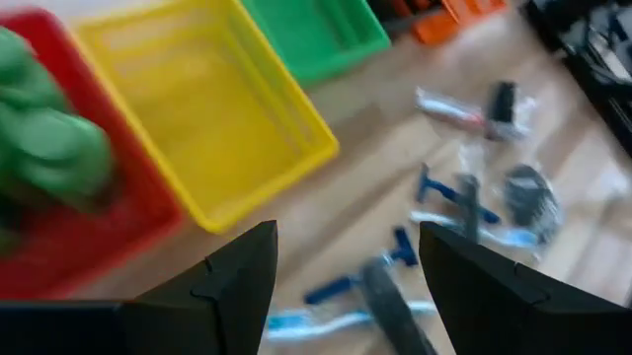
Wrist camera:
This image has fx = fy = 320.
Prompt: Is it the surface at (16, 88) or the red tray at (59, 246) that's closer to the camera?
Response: The surface at (16, 88)

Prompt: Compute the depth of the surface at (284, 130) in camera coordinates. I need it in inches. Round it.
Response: Approximately 11 in

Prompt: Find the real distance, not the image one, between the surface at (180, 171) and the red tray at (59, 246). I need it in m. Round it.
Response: Approximately 0.09 m

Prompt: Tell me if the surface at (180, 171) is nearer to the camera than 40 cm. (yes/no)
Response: Yes

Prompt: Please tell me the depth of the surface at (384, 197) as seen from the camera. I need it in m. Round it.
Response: Approximately 0.32 m

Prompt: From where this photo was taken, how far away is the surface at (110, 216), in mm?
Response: Approximately 219 mm

